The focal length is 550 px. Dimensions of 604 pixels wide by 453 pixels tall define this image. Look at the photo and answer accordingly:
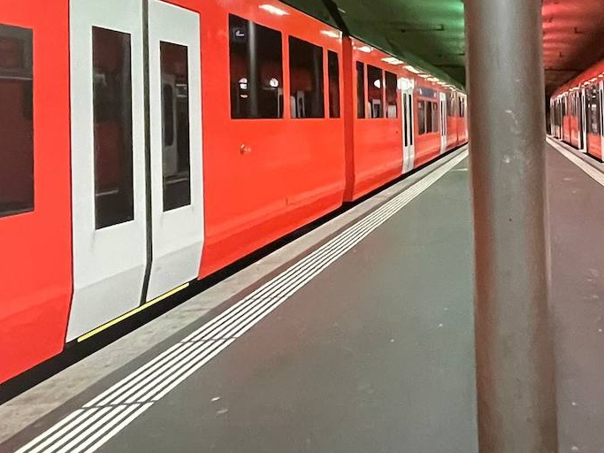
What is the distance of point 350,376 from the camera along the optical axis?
3024 millimetres

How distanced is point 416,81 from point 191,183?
10976 millimetres

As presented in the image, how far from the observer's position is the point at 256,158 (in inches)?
199

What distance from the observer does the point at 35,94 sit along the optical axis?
2837 mm

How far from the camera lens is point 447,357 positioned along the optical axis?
310cm

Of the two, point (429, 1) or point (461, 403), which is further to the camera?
point (429, 1)

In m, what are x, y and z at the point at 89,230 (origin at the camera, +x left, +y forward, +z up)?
(1.11, 3.25, 0.01)

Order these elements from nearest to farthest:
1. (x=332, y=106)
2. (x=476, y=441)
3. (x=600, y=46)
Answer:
(x=476, y=441) → (x=332, y=106) → (x=600, y=46)

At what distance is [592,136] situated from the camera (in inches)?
635

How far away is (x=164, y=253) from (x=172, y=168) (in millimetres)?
559

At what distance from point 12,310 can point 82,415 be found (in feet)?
1.91

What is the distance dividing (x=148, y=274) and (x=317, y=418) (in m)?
1.61

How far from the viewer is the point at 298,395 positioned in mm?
2884

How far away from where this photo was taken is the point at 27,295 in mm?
2948

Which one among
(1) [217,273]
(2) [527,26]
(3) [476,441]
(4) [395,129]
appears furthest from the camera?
(4) [395,129]

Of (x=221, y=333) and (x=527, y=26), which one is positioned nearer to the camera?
(x=527, y=26)

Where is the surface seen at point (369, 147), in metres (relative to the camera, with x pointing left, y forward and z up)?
(-1.20, 9.44, 1.40)

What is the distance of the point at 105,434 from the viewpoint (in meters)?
2.72

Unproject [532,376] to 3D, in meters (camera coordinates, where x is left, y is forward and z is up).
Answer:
(-0.78, 1.81, -0.50)

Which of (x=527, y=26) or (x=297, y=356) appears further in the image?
(x=297, y=356)

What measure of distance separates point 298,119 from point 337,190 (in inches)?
74.6

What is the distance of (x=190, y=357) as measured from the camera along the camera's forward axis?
3419mm

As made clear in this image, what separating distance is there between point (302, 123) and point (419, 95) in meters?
9.34
